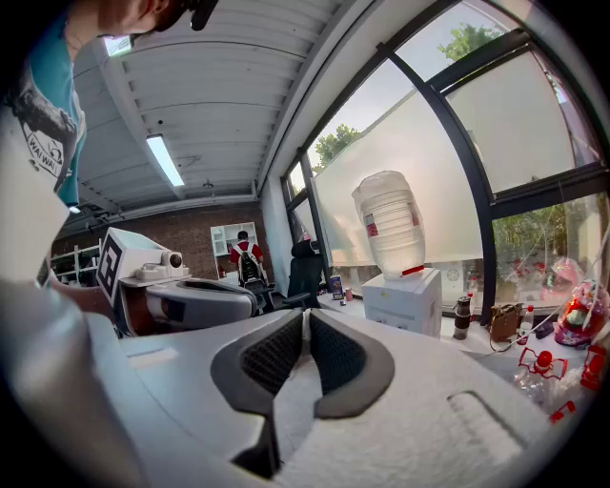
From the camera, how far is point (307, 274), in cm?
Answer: Its depth is about 145 cm.
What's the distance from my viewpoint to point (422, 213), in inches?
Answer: I'd estimate 33 in.
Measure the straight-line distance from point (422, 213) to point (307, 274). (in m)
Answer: My estimate is 1.14 m.
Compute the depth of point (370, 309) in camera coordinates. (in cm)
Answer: About 62 cm.
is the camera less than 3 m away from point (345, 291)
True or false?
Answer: true
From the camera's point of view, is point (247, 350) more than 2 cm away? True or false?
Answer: true
